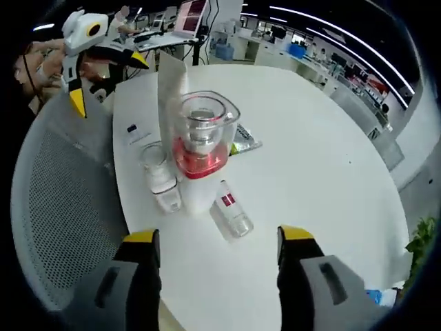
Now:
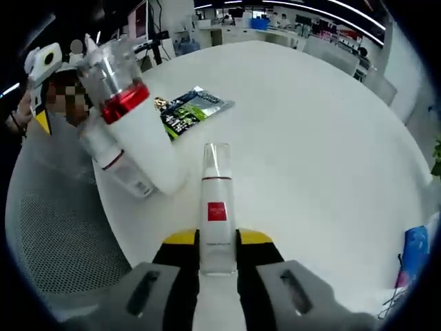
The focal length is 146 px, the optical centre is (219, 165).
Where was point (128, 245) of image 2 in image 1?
hidden
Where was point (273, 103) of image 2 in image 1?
[293, 154]
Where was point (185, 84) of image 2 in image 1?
hidden
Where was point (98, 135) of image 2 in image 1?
[165, 171]
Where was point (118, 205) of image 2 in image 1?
[139, 209]
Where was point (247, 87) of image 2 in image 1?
[275, 130]
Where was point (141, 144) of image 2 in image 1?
[202, 189]
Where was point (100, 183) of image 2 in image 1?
[121, 179]
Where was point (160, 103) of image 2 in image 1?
hidden
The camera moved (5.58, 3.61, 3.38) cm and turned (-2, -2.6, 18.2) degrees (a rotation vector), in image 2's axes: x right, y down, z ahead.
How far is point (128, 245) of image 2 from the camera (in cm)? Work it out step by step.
Match in image 1: hidden, so can't triangulate
Estimated depth ≈ 13.5 cm
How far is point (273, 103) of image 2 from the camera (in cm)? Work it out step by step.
Match in image 1: (293, 154)
Lens distortion: too large to triangulate
Estimated depth ≈ 26.0 cm
